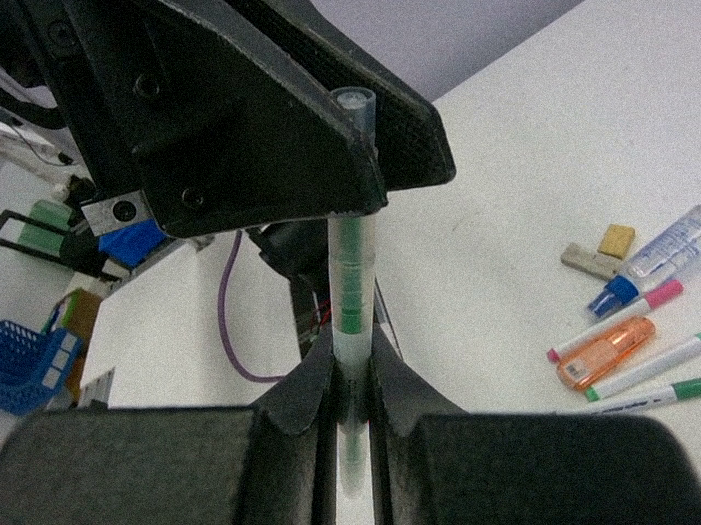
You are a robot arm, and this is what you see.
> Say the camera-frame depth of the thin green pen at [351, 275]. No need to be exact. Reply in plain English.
The estimated depth of the thin green pen at [351, 275] from the camera is 93mm.
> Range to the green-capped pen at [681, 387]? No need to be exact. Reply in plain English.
The range from the camera to the green-capped pen at [681, 387] is 317mm.
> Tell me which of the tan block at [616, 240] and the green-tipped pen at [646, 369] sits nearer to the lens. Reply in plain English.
The nearer to the camera, of the tan block at [616, 240] and the green-tipped pen at [646, 369], is the green-tipped pen.
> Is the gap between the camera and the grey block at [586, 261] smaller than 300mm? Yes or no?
No
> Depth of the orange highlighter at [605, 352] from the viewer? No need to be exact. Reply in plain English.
The camera sees the orange highlighter at [605, 352] at a depth of 354mm.
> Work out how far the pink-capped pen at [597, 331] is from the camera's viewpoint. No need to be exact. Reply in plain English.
The z-distance from the camera to the pink-capped pen at [597, 331] is 368mm.
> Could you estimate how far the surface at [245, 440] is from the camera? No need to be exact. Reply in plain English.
The distance from the camera to the surface at [245, 440] is 32mm.
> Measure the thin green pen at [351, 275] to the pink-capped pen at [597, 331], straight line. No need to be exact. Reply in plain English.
The thin green pen at [351, 275] and the pink-capped pen at [597, 331] are 347mm apart.
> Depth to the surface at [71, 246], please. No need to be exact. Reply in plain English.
Looking through the camera, the surface at [71, 246] is about 1651mm away.
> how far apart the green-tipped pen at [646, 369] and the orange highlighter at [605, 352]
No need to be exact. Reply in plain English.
Measured in 3D, the distance from the green-tipped pen at [646, 369] to the orange highlighter at [605, 352] is 31mm.
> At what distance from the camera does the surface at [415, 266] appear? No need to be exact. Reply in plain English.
The distance between the camera and the surface at [415, 266] comes out to 526mm.
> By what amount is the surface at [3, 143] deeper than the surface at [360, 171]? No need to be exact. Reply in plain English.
Seen from the camera, the surface at [3, 143] lies further off than the surface at [360, 171] by about 1119mm.
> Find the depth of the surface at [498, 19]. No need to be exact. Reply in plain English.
In this image, the depth of the surface at [498, 19] is roughly 658mm.
